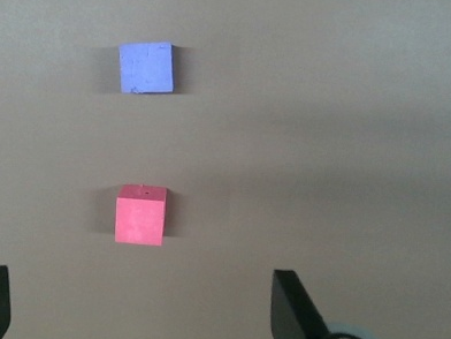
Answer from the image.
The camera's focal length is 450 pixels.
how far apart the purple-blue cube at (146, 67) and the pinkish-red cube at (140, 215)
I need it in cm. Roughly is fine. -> Around 18 centimetres, point to point.
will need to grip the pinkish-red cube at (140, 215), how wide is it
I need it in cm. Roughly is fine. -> Maybe 6 centimetres.
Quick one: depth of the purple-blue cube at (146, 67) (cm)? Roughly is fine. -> 53 centimetres or so.
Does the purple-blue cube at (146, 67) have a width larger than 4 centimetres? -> Yes
